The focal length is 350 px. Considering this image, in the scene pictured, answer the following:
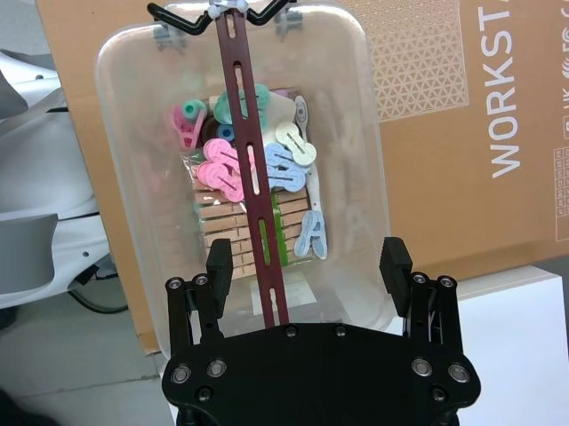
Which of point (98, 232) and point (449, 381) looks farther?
point (98, 232)

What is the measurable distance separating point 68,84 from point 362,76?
12.53 inches

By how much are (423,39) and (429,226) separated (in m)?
0.22

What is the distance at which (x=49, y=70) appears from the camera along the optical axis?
60.6 cm

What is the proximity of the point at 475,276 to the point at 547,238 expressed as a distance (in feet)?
0.36

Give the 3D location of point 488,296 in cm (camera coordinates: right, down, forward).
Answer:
(25.3, 10.2, 42.5)

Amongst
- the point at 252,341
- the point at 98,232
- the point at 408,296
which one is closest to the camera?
the point at 252,341

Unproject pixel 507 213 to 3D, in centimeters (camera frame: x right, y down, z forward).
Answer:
(29.0, 0.0, 44.7)

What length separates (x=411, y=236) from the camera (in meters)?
0.44

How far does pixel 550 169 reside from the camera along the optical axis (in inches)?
17.47

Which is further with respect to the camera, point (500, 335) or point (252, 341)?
point (500, 335)

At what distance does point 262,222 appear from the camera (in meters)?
0.24

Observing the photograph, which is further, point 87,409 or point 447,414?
point 87,409

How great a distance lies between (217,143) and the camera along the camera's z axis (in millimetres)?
347

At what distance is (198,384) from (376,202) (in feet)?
0.67

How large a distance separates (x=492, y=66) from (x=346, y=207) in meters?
0.24

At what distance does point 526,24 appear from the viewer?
1.349 feet

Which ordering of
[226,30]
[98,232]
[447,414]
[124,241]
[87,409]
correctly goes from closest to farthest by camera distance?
[447,414]
[226,30]
[124,241]
[98,232]
[87,409]

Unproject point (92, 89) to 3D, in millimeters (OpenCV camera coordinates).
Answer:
(-207, -136, 377)

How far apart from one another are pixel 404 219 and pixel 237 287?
0.22m

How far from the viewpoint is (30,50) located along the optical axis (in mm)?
859

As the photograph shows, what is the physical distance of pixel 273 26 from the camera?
258 mm

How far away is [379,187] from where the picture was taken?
0.26m
